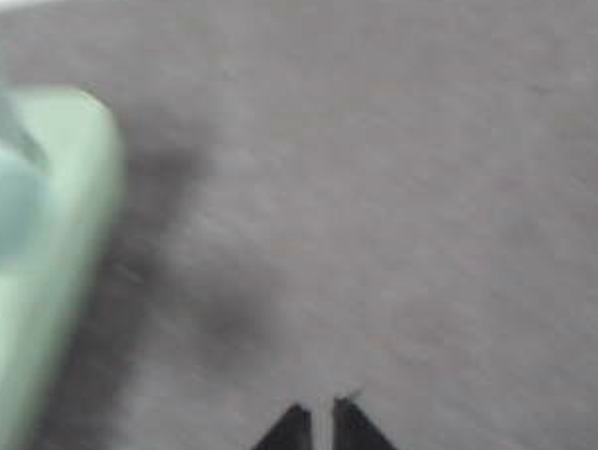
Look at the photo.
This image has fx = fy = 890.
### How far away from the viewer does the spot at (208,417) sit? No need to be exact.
0.31 m.

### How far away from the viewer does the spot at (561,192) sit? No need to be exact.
0.37 m.

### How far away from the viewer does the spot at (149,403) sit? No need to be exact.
0.32 m.

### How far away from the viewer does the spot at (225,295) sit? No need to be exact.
0.36 m.

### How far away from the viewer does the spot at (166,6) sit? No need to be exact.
0.65 m.

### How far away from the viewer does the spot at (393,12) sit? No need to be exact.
0.56 m.

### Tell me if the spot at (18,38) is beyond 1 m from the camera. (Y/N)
N.

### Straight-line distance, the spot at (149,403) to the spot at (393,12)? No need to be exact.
0.33 m.

